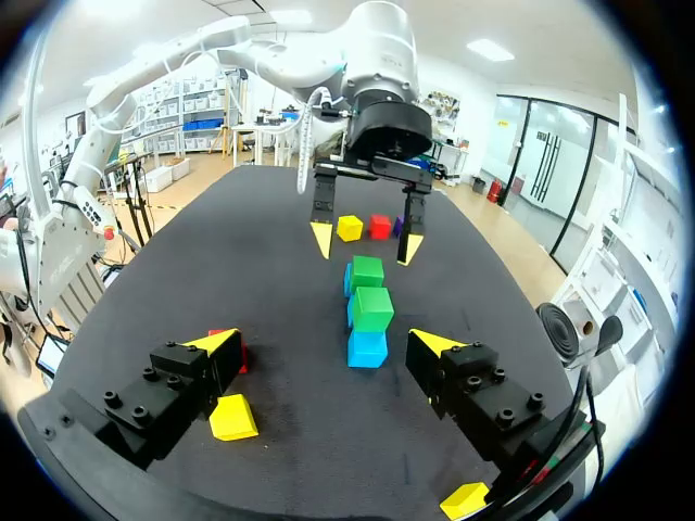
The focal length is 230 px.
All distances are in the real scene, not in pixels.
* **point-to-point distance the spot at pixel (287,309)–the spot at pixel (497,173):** 507 cm
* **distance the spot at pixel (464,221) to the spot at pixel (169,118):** 554 cm
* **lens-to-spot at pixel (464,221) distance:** 51 cm
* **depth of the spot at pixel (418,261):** 35 cm
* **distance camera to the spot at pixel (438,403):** 7 cm
